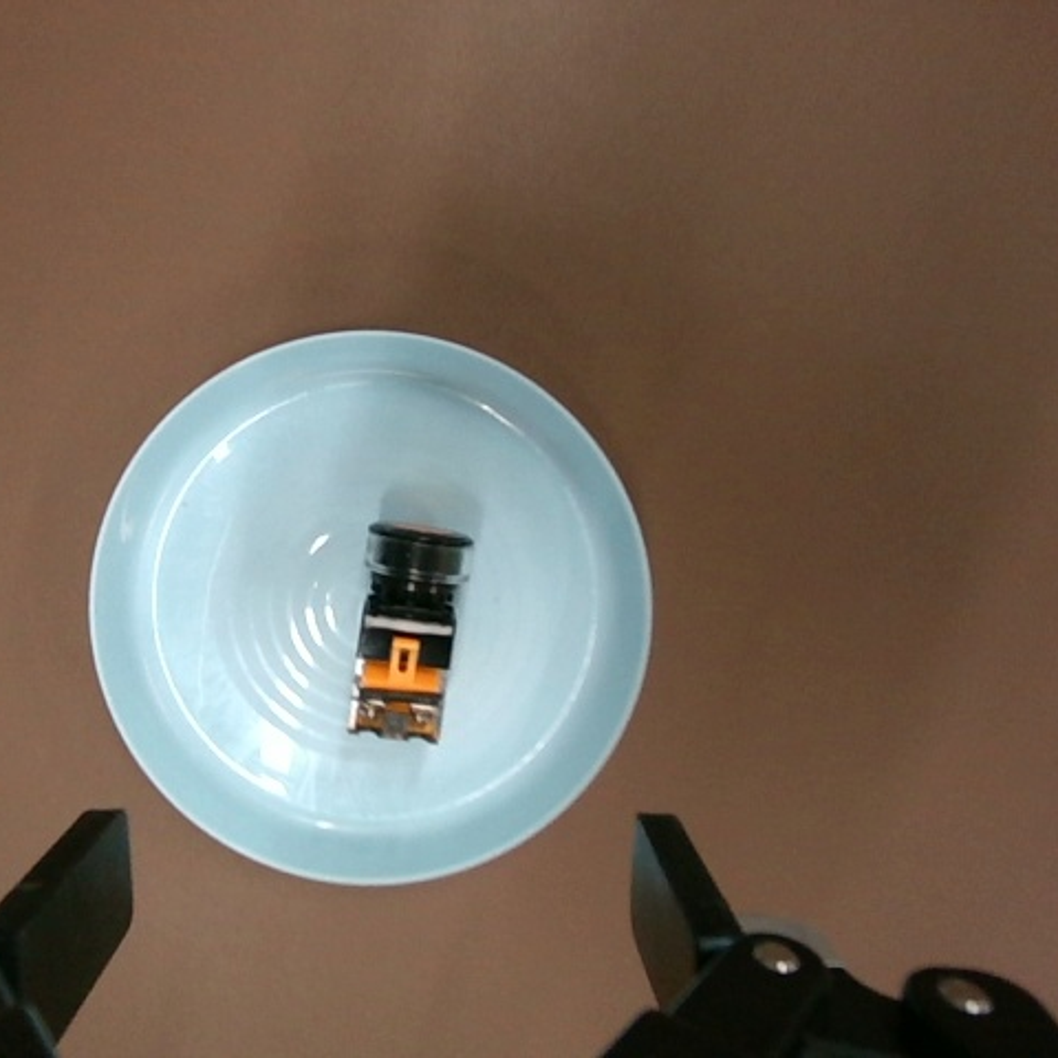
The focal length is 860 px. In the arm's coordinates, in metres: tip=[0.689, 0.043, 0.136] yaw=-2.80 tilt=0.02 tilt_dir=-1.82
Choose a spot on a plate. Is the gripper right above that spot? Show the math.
Plate: pixel (199, 662)
Spot straight below the gripper: (400, 713)
Gap right in the image: about -0.070 m
Gap up in the image: about 0.011 m
Image right, in the arm's axes = (cos(yaw), sin(yaw)) = (cos(-2.80), sin(-2.80)) = (-0.942, -0.335)
Image up, in the arm's axes = (-sin(yaw), cos(yaw)) = (0.335, -0.942)
Move = gap right * image right + gap up * image up = -0.070 * (-0.942, -0.335) + 0.011 * (0.335, -0.942) = (0.070, 0.013) m
New position = tip + move = (0.689, 0.043) + (0.070, 0.013) = (0.759, 0.056) m
Distance to move = sqrt(0.070^2 + 0.013^2) = 0.071 m
Lined up (within 0.02 m)? 0.071 >= 0.02, so no
